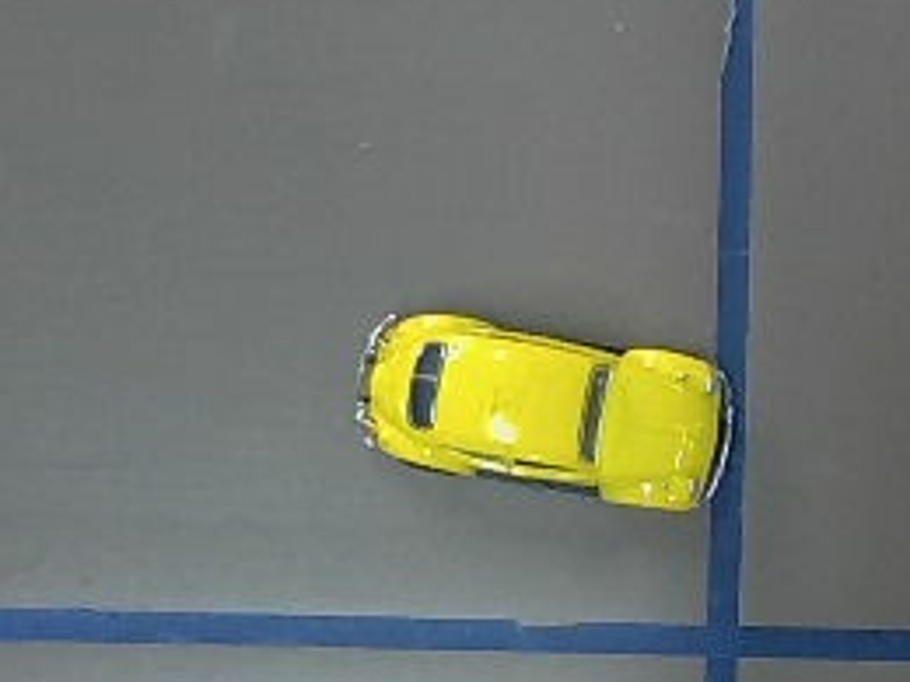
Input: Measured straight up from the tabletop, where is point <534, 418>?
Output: approx. 3.0 cm
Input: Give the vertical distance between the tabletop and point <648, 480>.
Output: approx. 2.5 cm
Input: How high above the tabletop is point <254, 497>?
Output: approx. 0.0 cm
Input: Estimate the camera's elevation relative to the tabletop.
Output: approx. 50.7 cm
